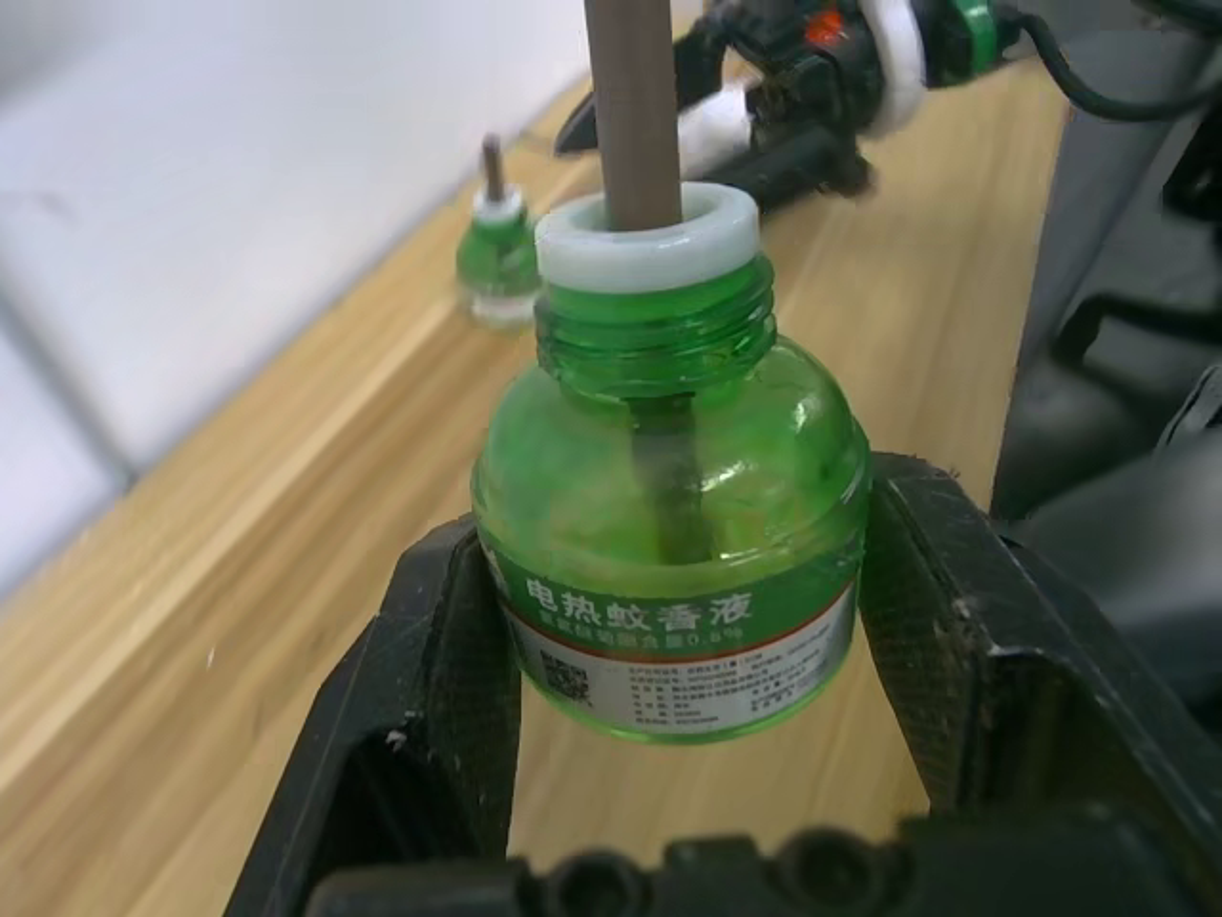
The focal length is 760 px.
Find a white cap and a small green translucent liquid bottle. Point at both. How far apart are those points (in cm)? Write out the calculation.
White cap: at (583, 256), depth ≈ 6.7 cm
Small green translucent liquid bottle: at (663, 381), depth ≈ 7.1 cm
Offset in the image plane ≈ 1.3 cm
Depth offset = 7.1 - 6.7 = 0.4 cm
Straight-line distance = √(offset in the image plane² + depth offset²) = √(1.3² + 0.4²) = 1.4 cm
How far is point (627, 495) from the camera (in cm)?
7.2
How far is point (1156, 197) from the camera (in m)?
0.828
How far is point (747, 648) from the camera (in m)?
0.074
